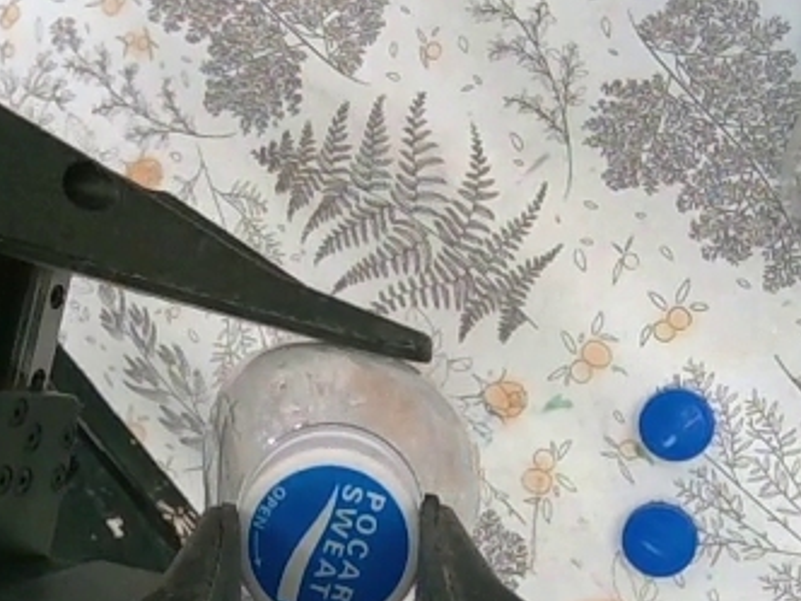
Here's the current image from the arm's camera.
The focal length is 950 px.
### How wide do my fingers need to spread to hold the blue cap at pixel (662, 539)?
1.2 inches

